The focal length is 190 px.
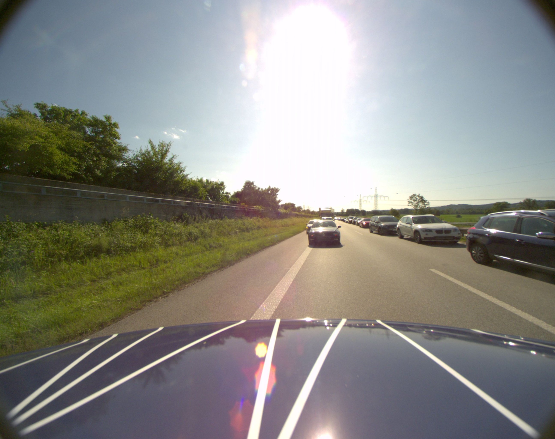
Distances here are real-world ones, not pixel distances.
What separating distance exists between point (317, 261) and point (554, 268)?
5.45 m

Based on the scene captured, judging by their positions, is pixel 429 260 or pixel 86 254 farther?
pixel 429 260

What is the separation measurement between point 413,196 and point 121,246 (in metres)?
71.7

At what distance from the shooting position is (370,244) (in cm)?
1185

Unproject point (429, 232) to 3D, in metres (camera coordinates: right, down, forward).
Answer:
(7.68, 0.57, 9.93)

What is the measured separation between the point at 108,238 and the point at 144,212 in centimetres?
270

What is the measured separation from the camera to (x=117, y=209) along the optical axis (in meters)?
8.23

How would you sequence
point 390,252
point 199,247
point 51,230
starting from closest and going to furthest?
1. point 51,230
2. point 390,252
3. point 199,247

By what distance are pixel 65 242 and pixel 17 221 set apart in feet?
4.23

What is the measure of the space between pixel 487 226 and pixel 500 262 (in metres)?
1.18

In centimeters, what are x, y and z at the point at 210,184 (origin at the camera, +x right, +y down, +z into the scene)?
(-622, -339, 1777)

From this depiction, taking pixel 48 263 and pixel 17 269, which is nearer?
pixel 17 269

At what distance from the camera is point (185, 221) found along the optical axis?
1163 centimetres

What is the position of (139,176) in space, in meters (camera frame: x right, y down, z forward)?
(-7.26, -2.38, 10.21)

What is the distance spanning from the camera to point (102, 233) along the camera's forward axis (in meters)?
7.24

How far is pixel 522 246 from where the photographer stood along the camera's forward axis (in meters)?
4.54

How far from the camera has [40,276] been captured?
16.0 ft

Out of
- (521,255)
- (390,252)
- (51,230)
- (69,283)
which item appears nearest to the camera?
(521,255)

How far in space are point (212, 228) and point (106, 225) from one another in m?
5.56

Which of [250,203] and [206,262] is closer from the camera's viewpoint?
[206,262]

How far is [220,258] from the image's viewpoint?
8754 millimetres

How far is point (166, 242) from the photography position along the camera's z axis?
29.7ft

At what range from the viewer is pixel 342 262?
7173 mm
